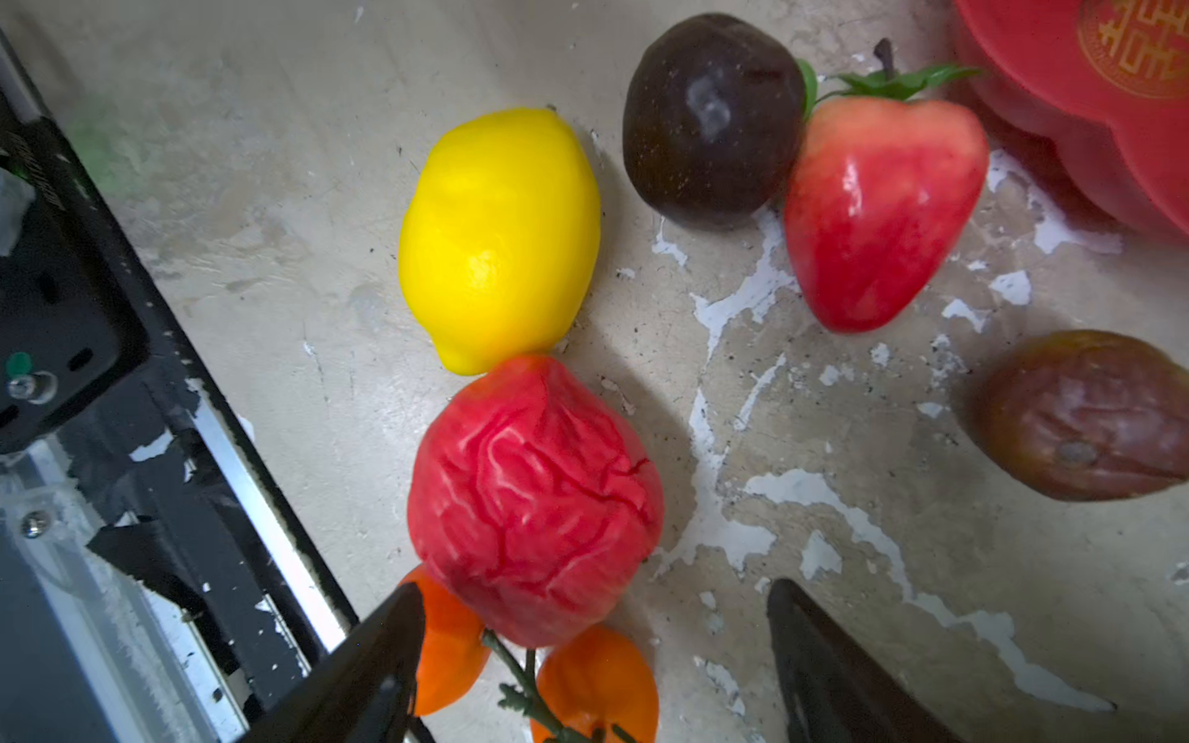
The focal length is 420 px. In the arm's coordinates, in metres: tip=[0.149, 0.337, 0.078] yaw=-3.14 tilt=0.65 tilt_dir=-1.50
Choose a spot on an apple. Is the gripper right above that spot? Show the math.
Apple: at (534, 496)
Going straight down, the gripper lands at: (591, 592)
Error right in the picture ≈ -0.013 m
Error up in the picture ≈ 0.022 m
Picture right, in the arm's axes = (cos(yaw), sin(yaw)) = (cos(-3.14), sin(-3.14)) = (-1.000, -0.002)
Picture up, in the arm's axes = (-sin(yaw), cos(yaw)) = (0.002, -1.000)
Move = error right × picture right + error up × picture up = -0.013 × (-1.000, -0.002) + 0.022 × (0.002, -1.000) = (0.013, -0.022) m
New position = tip + move = (0.149, 0.337) + (0.013, -0.022) = (0.162, 0.315) m
Length of the move = √(0.013² + (-0.022)²) = 0.026 m
Lined up (within 0.02 m)? 0.026 ≥ 0.02, so no
